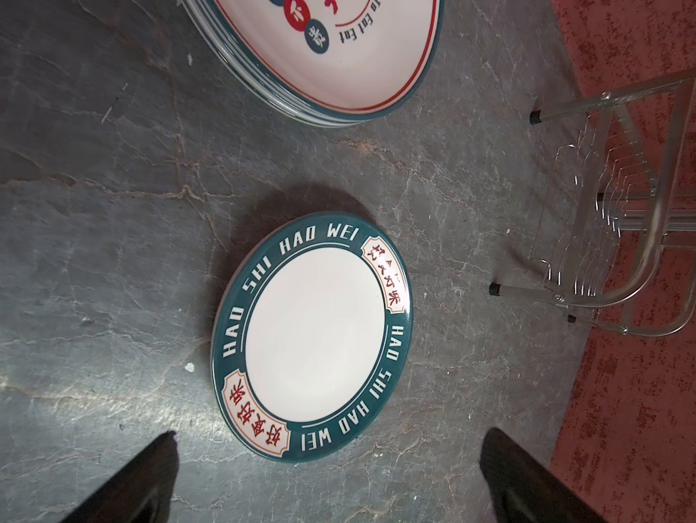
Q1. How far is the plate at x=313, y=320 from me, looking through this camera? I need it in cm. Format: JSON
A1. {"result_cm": 25.3}

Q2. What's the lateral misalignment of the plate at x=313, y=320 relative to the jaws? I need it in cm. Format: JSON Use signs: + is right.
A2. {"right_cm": -1.4}

